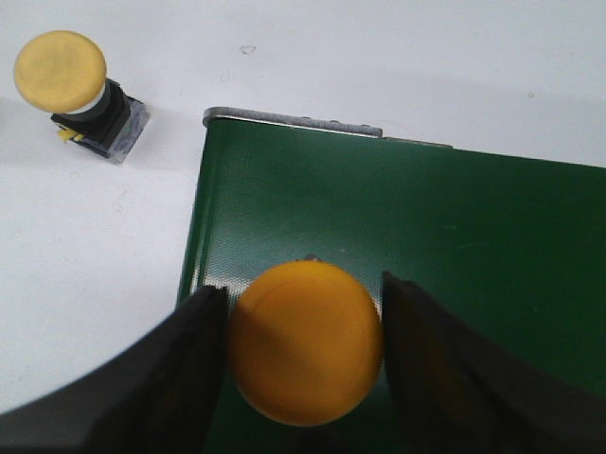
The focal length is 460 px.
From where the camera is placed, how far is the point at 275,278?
0.389ft

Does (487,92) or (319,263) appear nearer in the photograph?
(319,263)

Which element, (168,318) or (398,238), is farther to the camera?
(398,238)

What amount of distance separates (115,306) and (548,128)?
0.917ft

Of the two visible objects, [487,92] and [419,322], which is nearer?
[419,322]

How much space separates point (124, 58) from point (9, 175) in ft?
0.312

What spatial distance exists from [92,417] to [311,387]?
0.197ft

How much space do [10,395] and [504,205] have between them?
260 mm

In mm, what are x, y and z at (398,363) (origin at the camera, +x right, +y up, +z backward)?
(23, -38, -112)

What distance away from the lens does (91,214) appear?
26.3 cm

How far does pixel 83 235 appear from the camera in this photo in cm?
26.0

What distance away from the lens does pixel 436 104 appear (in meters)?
0.294

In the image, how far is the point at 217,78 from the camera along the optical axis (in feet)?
0.944

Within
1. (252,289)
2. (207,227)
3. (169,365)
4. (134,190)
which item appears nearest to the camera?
(169,365)

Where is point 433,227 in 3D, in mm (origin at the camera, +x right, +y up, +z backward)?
(57, -9, -204)

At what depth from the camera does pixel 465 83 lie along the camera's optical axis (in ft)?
0.979

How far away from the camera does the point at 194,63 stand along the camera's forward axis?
0.289 m

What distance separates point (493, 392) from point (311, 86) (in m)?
0.244

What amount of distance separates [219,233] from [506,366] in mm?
138

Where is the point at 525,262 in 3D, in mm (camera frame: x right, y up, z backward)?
(96, -24, -203)

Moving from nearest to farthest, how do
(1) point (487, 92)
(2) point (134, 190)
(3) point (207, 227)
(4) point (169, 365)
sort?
(4) point (169, 365) < (3) point (207, 227) < (2) point (134, 190) < (1) point (487, 92)

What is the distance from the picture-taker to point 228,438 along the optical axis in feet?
0.588

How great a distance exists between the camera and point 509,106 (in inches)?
11.69
